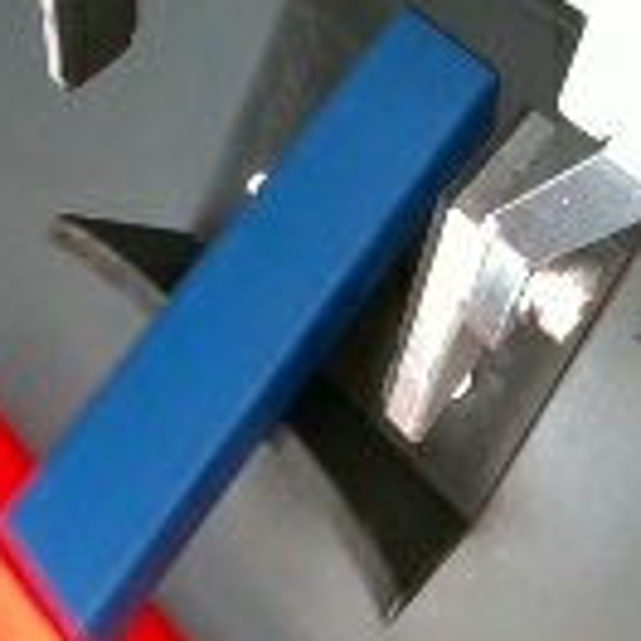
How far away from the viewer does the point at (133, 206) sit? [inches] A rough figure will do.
Close to 11 in.
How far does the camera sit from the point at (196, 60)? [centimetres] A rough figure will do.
Its depth is about 27 cm.
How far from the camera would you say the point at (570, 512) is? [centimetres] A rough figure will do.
23 cm, roughly.
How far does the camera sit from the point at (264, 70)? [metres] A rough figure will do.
Its depth is about 0.26 m.
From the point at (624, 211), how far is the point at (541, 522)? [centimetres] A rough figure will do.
roughly 14 cm
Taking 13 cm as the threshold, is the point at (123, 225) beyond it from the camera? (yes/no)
Yes.
